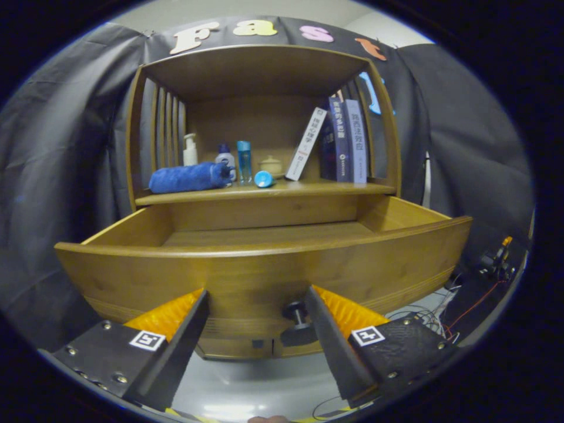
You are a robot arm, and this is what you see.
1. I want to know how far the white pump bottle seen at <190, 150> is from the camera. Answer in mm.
I'd estimate 502 mm.
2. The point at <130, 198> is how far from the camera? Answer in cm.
Close to 28.4 cm.
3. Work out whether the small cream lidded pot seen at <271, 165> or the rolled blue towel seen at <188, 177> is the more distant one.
The small cream lidded pot, by depth.
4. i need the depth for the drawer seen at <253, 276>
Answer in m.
Close to 0.133 m.
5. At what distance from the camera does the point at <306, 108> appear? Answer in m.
Somewhere near 0.618 m.
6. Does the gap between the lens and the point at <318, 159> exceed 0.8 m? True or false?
False.
